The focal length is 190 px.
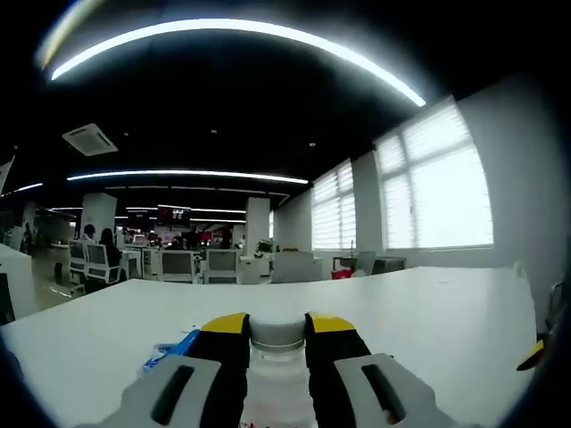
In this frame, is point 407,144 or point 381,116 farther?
point 381,116

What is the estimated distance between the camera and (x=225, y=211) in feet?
18.407

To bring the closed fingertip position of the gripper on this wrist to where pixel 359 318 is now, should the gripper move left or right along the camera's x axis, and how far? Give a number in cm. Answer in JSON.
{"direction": "right", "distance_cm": 23.4}

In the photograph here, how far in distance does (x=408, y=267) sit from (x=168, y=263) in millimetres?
3199

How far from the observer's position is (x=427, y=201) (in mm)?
1839

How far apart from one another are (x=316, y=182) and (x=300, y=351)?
531.8 cm

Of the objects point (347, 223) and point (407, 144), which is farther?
point (347, 223)

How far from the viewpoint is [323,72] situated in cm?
164.2

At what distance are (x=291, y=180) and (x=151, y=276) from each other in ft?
14.478

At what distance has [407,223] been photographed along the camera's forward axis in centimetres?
218.4

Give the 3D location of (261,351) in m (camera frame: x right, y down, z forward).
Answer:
(-0.011, 0.071, 0.090)

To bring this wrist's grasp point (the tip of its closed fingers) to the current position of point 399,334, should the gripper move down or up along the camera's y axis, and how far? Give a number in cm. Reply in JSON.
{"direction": "down", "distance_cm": 21.2}

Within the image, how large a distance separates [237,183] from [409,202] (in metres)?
4.461

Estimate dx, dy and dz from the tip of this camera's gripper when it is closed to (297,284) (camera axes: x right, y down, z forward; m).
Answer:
(0.094, 0.291, 0.938)

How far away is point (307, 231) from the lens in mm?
5510

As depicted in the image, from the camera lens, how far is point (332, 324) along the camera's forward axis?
0.278 ft

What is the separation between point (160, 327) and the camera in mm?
358

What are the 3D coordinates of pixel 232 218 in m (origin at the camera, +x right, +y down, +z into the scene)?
(-1.526, -0.248, 5.720)

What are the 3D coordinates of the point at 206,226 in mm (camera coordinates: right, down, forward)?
(-2280, 27, 5432)

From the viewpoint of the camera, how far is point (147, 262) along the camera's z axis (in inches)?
159.19

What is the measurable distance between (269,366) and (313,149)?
12.751 feet

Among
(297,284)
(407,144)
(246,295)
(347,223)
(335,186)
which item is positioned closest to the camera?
(246,295)

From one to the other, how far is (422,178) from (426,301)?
2.093 meters

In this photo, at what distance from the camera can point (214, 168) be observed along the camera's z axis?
4187mm

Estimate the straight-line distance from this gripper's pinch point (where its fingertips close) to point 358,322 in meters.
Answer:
0.460

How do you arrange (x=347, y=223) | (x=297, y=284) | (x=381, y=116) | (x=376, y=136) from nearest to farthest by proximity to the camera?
(x=297, y=284)
(x=381, y=116)
(x=376, y=136)
(x=347, y=223)

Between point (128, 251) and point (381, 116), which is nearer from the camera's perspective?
point (381, 116)
